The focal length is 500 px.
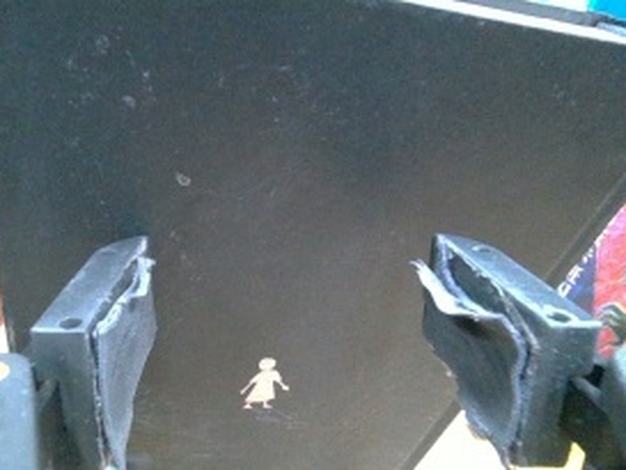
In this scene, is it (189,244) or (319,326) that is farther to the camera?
(319,326)

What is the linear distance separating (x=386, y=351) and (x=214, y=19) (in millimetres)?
94

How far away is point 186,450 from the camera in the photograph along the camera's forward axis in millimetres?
160

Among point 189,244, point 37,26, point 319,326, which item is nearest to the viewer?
point 37,26

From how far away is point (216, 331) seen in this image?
13.0cm

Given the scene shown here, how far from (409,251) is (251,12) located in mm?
59

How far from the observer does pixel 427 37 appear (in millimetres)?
96

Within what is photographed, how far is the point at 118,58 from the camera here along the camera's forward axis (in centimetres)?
8.7

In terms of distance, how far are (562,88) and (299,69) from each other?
0.054 meters

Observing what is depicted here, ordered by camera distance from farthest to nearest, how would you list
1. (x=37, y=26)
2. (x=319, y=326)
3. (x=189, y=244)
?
1. (x=319, y=326)
2. (x=189, y=244)
3. (x=37, y=26)

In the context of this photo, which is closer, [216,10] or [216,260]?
[216,10]

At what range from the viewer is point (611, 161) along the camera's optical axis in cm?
12.1

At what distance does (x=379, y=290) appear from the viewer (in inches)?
4.77

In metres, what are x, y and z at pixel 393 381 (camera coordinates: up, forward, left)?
(-0.044, 0.152, -0.023)

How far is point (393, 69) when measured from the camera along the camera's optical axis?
0.098 metres

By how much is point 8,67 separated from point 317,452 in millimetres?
150

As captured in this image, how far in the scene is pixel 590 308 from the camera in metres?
0.239

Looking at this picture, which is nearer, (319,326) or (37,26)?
(37,26)

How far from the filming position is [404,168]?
0.368 ft

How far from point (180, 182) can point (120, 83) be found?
2.4cm

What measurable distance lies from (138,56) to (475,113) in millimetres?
68

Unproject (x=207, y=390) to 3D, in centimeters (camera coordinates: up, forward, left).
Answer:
(-4.4, 13.9, 3.0)

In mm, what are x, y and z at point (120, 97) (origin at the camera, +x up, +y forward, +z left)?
(26, 91, 37)
